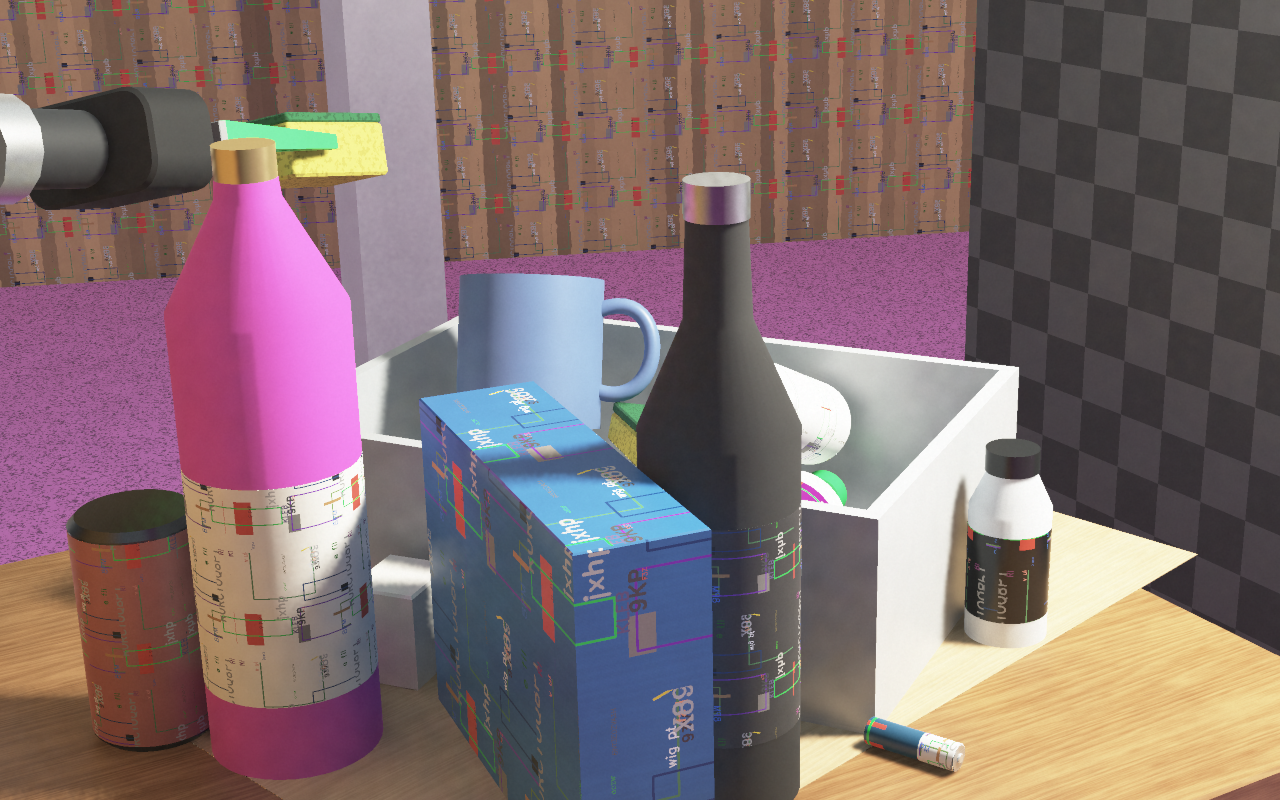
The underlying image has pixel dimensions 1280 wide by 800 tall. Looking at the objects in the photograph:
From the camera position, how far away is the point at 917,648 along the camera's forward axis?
1.008 meters

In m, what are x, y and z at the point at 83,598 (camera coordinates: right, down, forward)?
(-0.279, 0.100, 0.935)

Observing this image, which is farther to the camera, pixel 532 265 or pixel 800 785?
pixel 532 265

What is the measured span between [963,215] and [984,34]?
3.101 meters

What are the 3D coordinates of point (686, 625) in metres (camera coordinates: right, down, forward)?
(0.020, 0.095, 0.788)

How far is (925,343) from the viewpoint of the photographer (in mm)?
3693

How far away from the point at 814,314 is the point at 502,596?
3084 mm

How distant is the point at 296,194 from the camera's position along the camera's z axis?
14.060 feet

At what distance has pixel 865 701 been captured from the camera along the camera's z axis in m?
0.951

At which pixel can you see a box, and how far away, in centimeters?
(565, 604), 77.4 centimeters

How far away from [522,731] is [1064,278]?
0.740 metres

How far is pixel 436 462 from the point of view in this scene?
933 millimetres

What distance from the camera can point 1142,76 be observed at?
4.374ft

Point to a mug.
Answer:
[546,338]

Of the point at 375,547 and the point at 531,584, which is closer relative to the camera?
the point at 531,584

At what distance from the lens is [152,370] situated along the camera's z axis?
11.958 ft

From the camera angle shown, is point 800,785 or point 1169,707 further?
point 1169,707

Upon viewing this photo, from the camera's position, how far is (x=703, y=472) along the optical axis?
823 millimetres

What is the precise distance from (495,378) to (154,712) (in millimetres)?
299
